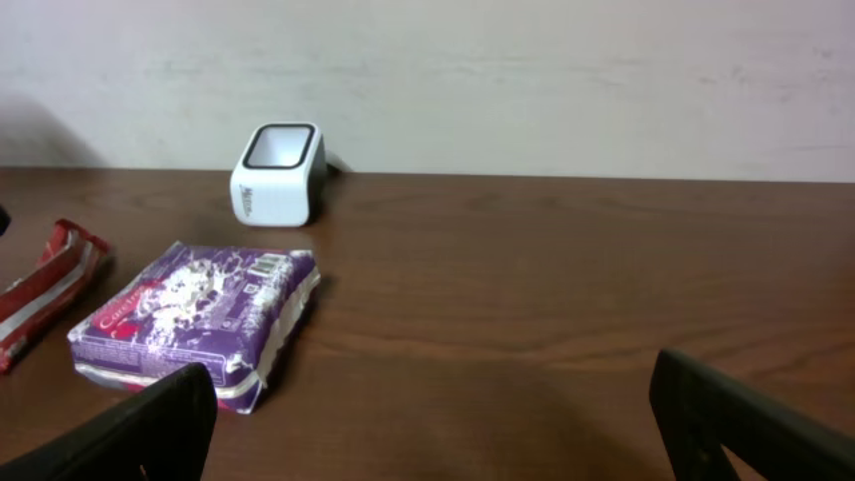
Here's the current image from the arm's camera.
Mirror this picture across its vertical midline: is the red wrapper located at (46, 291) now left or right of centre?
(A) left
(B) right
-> B
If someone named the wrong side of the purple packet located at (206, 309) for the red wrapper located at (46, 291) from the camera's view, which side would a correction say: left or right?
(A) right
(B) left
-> B
